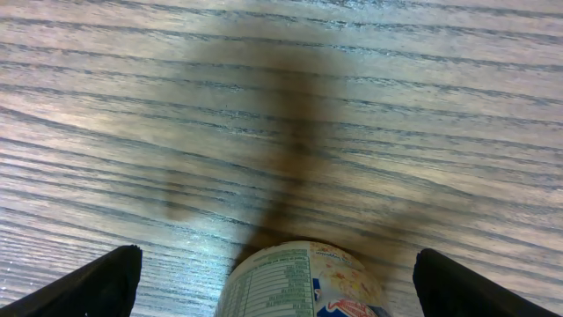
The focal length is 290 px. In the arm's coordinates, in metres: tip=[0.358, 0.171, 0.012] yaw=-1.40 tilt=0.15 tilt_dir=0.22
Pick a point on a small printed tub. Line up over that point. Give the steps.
Small printed tub: pixel (303, 282)
Spot straight below the gripper: (278, 262)
Offset right in the picture ≈ 0.008 m
Offset up in the picture ≈ -0.001 m
Picture right, in the arm's axes = (cos(yaw), sin(yaw)) = (cos(-1.40), sin(-1.40)) = (0.170, -0.985)
Picture up, in the arm's axes = (-sin(yaw), cos(yaw)) = (0.985, 0.170)
Move = offset right × picture right + offset up × picture up = 0.008 × (0.170, -0.985) + (-0.001) × (0.985, 0.170) = (0.000, -0.008) m
New position = tip + move = (0.358, 0.171) + (0.000, -0.008) = (0.358, 0.163) m
Length of the move = √(0.000² + (-0.008)²) = 0.008 m
Lined up before moving (within 0.02 m)? 0.008 < 0.02, so yes
